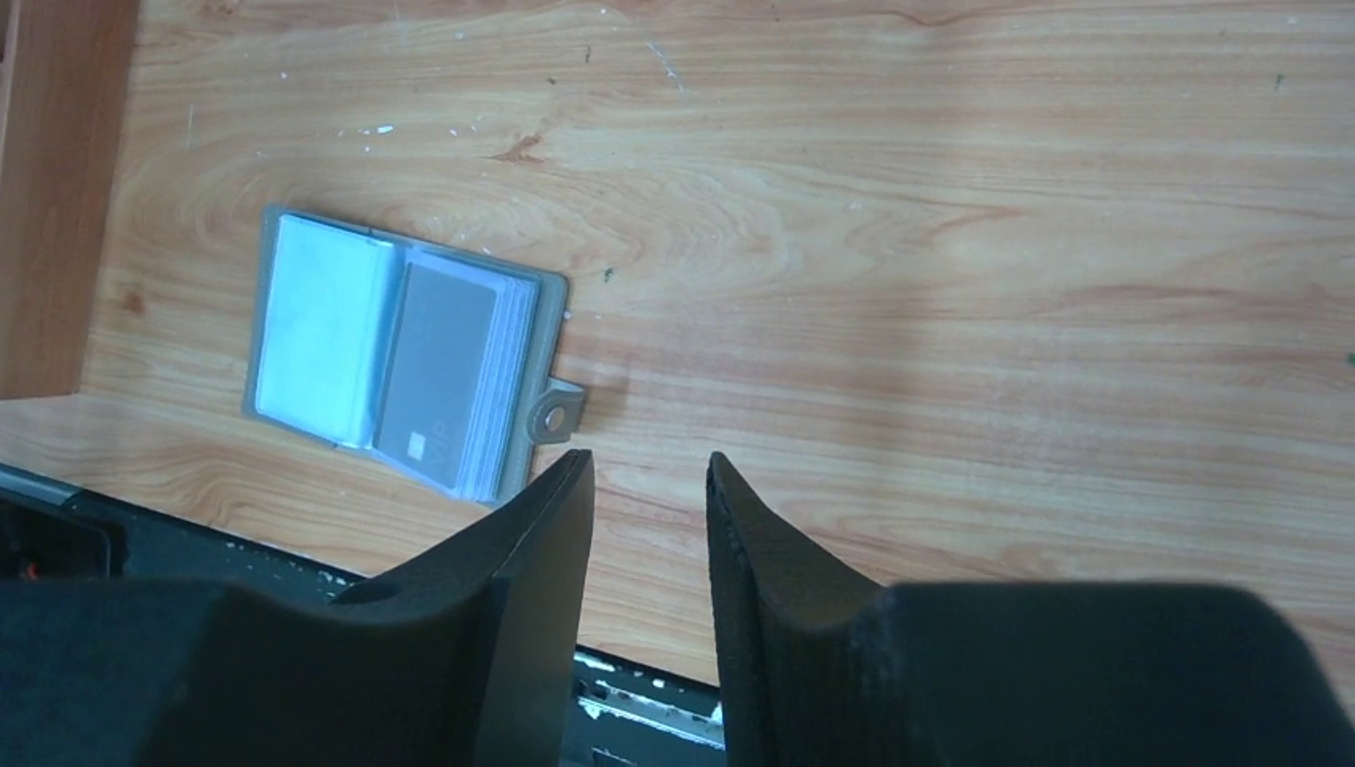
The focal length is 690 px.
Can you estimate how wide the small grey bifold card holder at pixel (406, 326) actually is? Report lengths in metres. 0.098 metres
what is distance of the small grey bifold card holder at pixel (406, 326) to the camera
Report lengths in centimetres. 29.6 centimetres
